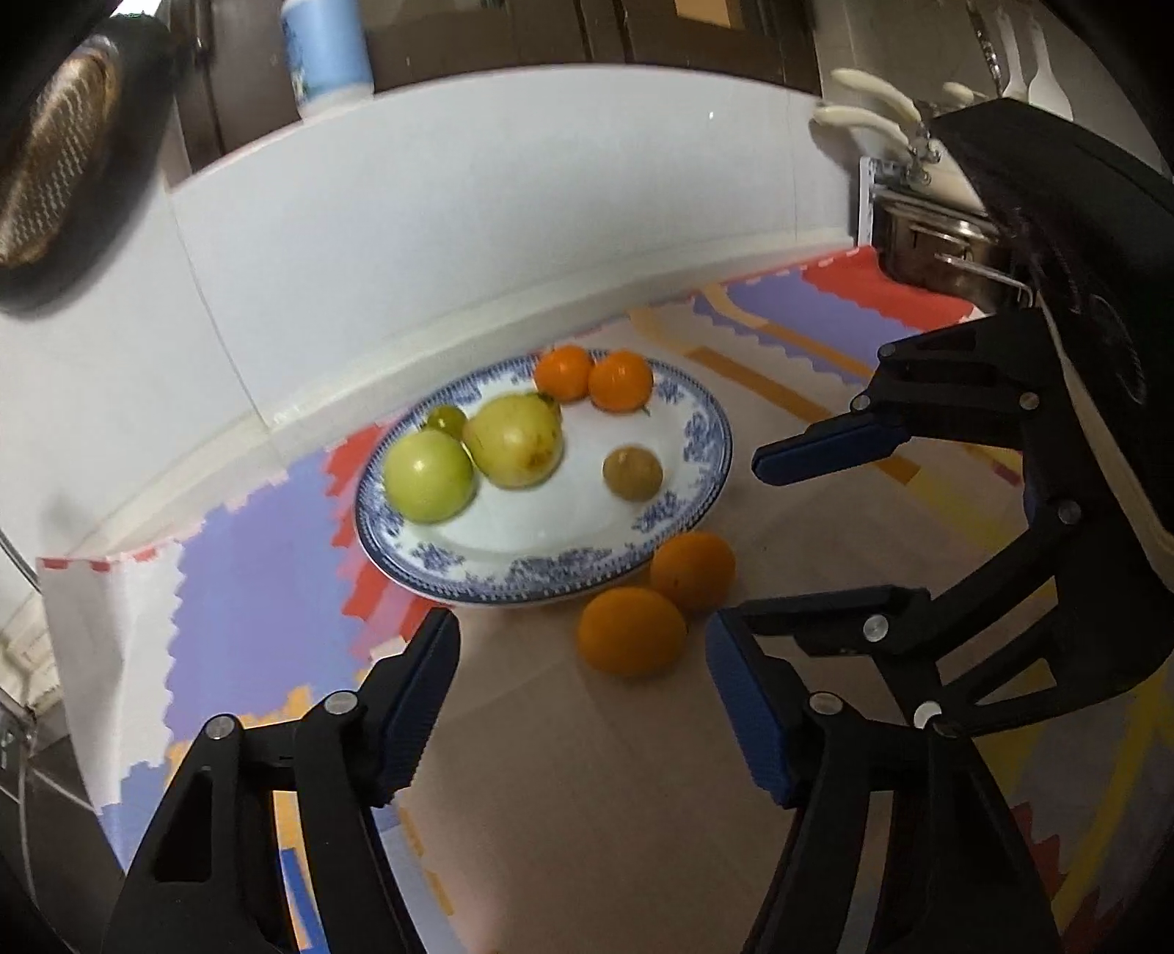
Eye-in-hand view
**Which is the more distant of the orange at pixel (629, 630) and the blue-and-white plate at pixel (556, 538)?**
The blue-and-white plate.

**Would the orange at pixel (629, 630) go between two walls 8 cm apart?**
Yes.

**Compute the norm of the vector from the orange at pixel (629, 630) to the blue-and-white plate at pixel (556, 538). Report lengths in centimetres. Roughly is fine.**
8 cm.

